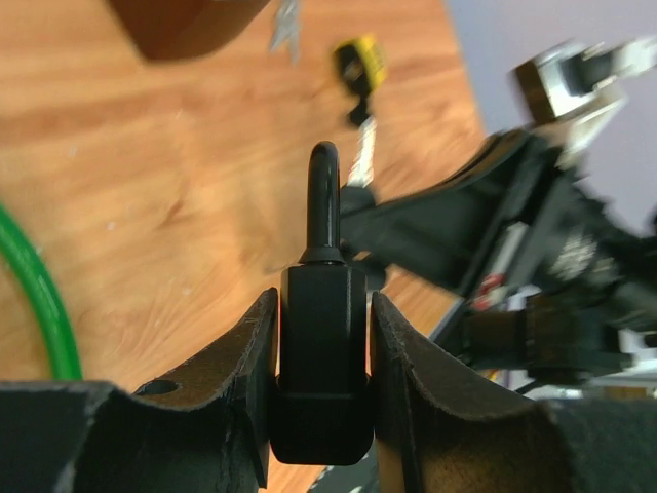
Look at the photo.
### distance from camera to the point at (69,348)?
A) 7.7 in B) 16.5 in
A) 7.7 in

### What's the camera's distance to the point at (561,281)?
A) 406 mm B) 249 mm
B) 249 mm

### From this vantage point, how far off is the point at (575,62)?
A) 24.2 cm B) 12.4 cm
A) 24.2 cm

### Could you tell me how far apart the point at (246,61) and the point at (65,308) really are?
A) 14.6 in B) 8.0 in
B) 8.0 in

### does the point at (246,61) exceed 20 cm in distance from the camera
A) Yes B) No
A) Yes

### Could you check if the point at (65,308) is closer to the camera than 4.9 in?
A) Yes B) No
B) No

